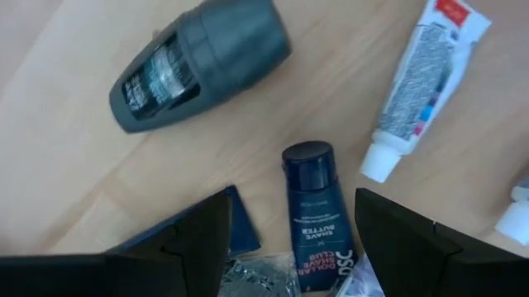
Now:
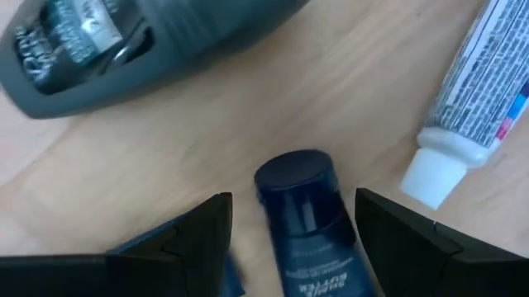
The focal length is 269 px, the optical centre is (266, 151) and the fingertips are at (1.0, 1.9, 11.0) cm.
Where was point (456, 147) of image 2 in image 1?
[389, 141]
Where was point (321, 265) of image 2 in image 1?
[318, 216]
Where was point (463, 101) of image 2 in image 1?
[392, 111]
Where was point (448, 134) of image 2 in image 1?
[383, 133]
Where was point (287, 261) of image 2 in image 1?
[295, 210]
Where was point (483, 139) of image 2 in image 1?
[405, 134]
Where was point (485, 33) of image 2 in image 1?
[405, 66]
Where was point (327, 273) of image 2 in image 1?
[322, 222]
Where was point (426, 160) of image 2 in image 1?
[374, 151]
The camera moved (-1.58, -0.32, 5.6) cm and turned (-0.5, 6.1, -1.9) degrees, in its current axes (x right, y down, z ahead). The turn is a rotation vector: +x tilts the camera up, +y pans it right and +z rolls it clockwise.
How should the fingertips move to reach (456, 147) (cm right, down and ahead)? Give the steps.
Same point in image 1: (389, 141)
Lens distortion: small
Without the rotation = (389, 141) rotated by (0.5, -6.1, 1.9) degrees = (356, 143)
Shift in x = 356 - 456 = -100 px
Pixels from centre = 356 - 266 = 90 px
Depth = (focal length × move right - pixels from centre × move ahead) / shift = (269 × (-1.58) - 90 × 5.6) / (-100) = (-425.02 - 504) / (-100) = -929.02 / (-100) = 9.3 cm
Right of the camera = (x - centre x) × depth / focal length = (456 - 266) × 9.3 / 269 = 6.6 cm
Down from the camera = (y - centre y) × depth / focal length = (147 - 151) × 9.3 / 269 = -0.1 cm
Offset = (right, down, depth) - fingertips = (6.6, -0.1, 9.3) - (1.0, 1.9, 11.0) = (5.6, -2.0, -1.7) cm
If I closed now, would that point be between the fingertips? no
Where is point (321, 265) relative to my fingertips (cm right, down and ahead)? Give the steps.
Same point in image 1: (318, 216)
Lens distortion: small
Without the rotation = (318, 216) rotated by (0.5, -6.1, 1.9) degrees = (287, 214)
Shift in y = 214 - 265 = -51 px
Pixels from centre = 214 - 151 = 63 px
Depth = (focal length × move down - pixels from centre × move ahead) / shift = (269 × (-0.32) - 63 × 5.6) / (-51) = (-86.08 - 352.8) / (-51) = -438.88 / (-51) = 8.6 cm
Right of the camera = (x - centre x) × depth / focal length = (321 - 266) × 8.6 / 269 = 1.8 cm
Down from the camera = (y - centre y) × depth / focal length = (265 - 151) × 8.6 / 269 = 3.6 cm
Offset = (right, down, depth) - fingertips = (1.8, 3.6, 8.6) - (1.0, 1.9, 11.0) = (0.8, 1.7, -2.4) cm
If I closed now, would that point be between the fingertips? maybe
